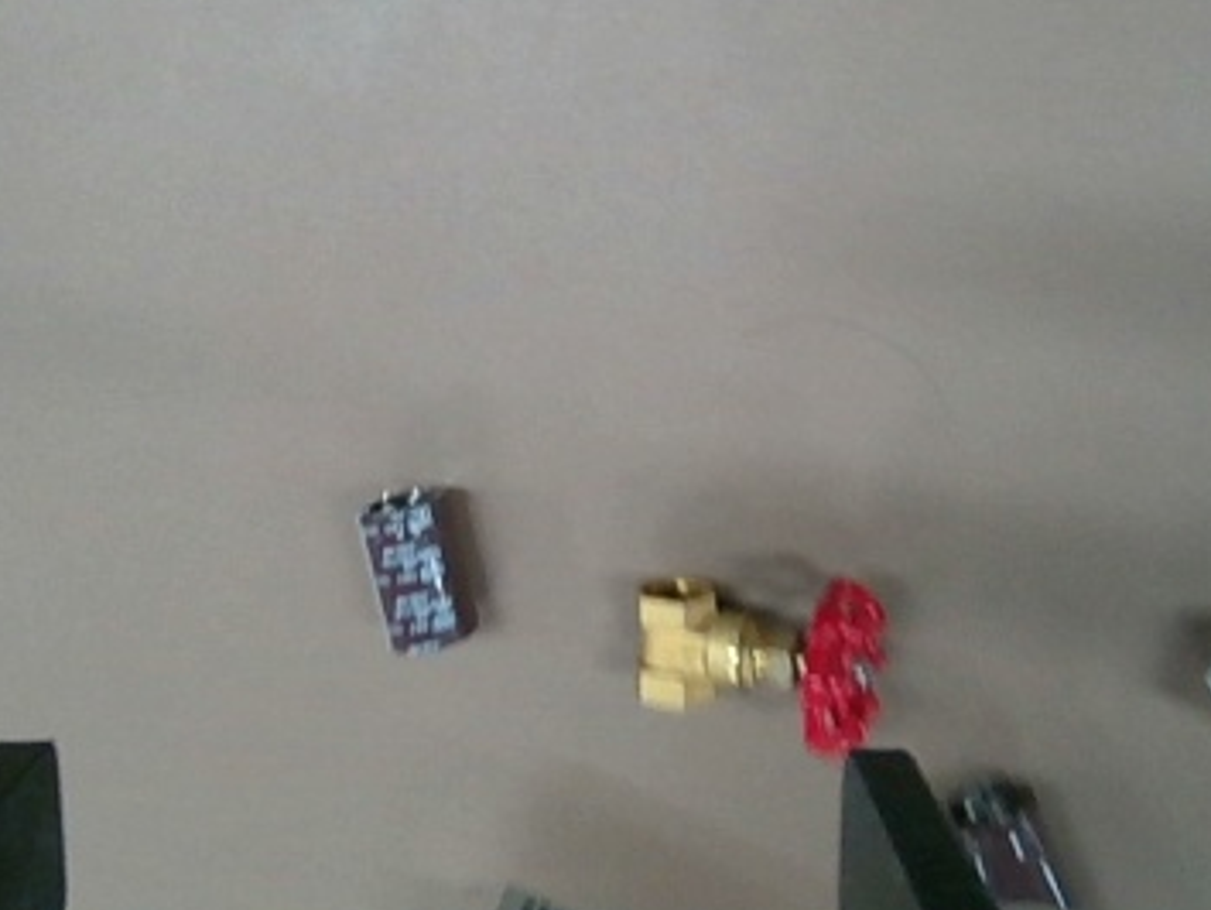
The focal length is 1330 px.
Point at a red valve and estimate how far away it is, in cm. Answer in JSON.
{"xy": [846, 644], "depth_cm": 37.3}
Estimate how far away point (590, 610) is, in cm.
43.0
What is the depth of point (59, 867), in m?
0.150
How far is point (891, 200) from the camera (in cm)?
39.1
